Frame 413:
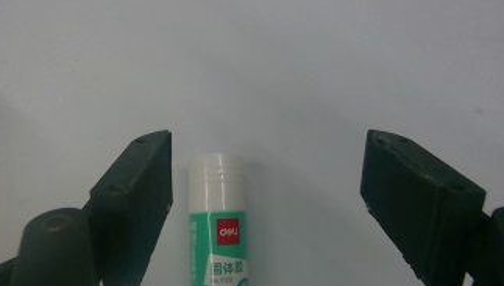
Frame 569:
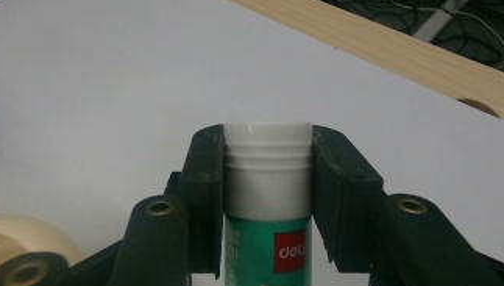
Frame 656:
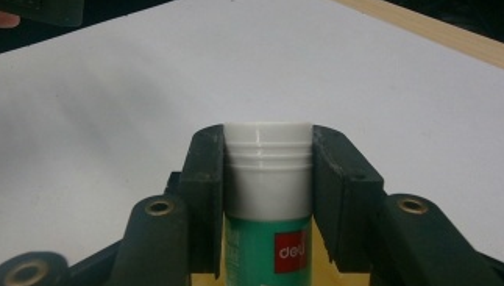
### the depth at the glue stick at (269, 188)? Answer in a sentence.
The glue stick at (269, 188) appears at a camera distance of 87 millimetres.

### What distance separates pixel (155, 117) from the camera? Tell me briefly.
The range from the camera to pixel (155, 117) is 300 millimetres.

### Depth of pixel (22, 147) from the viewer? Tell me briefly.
In camera coordinates, pixel (22, 147) has a depth of 272 millimetres.

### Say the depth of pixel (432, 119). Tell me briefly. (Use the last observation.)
The distance from the camera to pixel (432, 119) is 297 millimetres.

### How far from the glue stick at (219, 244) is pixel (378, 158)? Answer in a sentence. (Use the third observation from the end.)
The segment joining pixel (378, 158) and the glue stick at (219, 244) has a length of 73 millimetres.

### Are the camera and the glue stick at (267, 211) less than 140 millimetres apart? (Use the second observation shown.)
yes

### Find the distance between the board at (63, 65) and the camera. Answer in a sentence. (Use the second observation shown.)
Measured from the camera, the board at (63, 65) is 349 millimetres away.

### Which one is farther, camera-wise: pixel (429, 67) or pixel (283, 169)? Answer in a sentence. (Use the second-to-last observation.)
Of pixel (429, 67) and pixel (283, 169), the one farther from the camera is pixel (429, 67).

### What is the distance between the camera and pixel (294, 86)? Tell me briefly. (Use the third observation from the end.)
The depth of pixel (294, 86) is 183 millimetres.

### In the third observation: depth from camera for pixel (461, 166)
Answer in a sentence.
From the look of it, pixel (461, 166) is 259 millimetres from the camera.

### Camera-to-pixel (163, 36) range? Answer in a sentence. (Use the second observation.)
Seen from the camera, pixel (163, 36) lies at a depth of 376 millimetres.

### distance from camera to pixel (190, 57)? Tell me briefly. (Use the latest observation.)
From the lens, pixel (190, 57) is about 371 millimetres away.

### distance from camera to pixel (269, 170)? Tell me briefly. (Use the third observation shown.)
Pixel (269, 170) sits 88 millimetres from the camera.

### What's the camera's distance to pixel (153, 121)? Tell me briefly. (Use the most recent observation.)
The depth of pixel (153, 121) is 297 millimetres.

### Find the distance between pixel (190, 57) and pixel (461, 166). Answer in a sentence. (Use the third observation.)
The real-world distance between pixel (190, 57) and pixel (461, 166) is approximately 274 millimetres.

